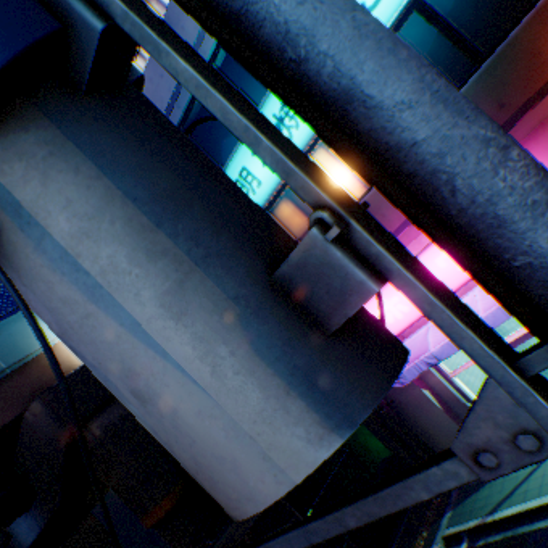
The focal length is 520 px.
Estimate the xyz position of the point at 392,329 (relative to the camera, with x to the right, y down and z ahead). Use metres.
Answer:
(2.71, 1.39, 12.56)

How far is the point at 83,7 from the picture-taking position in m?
1.42

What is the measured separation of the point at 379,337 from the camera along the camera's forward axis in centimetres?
154

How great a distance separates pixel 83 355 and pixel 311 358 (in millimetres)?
708

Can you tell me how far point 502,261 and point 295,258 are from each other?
47cm

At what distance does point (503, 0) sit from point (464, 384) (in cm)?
787

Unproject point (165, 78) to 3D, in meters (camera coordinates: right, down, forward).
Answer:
(-2.66, -4.53, 12.83)

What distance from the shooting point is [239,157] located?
41.2ft

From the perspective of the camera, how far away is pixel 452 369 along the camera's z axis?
13.2m

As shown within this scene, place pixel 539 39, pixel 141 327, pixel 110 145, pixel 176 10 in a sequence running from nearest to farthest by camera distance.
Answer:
pixel 141 327
pixel 110 145
pixel 539 39
pixel 176 10

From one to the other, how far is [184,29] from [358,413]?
40.6ft

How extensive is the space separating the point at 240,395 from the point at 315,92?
736 millimetres

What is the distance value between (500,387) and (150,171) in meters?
1.07

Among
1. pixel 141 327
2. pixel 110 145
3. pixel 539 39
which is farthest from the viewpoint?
pixel 539 39

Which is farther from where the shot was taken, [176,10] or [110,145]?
[176,10]

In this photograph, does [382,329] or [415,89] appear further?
[382,329]

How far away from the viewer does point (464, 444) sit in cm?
141

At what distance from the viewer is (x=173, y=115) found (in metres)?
13.1

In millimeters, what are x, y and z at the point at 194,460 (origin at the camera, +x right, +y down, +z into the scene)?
(-235, 550, 1439)

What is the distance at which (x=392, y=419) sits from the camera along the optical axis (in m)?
13.0

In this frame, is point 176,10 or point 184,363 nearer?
point 184,363

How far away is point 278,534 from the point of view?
202 centimetres

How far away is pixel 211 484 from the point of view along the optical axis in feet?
4.77
